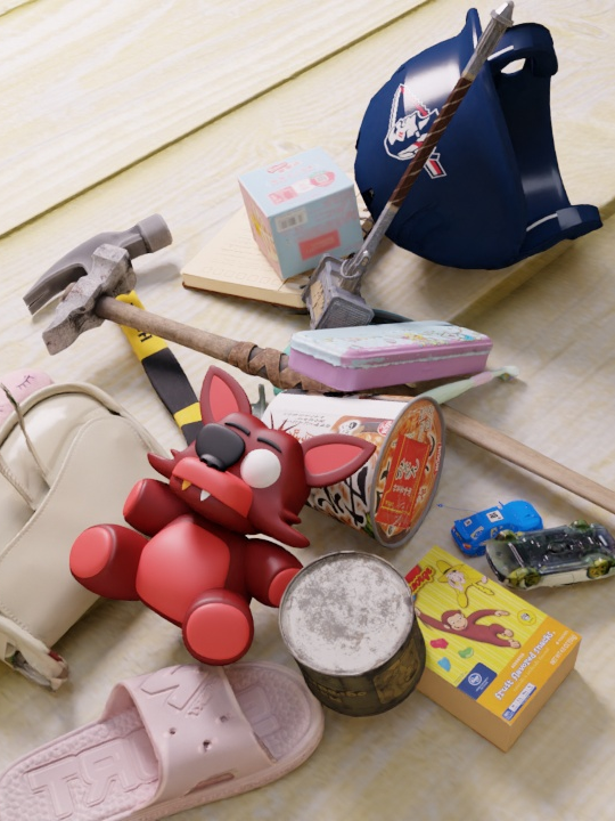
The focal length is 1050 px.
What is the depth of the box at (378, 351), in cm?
91.1
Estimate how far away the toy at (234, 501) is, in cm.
77.1
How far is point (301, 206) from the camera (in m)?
1.007
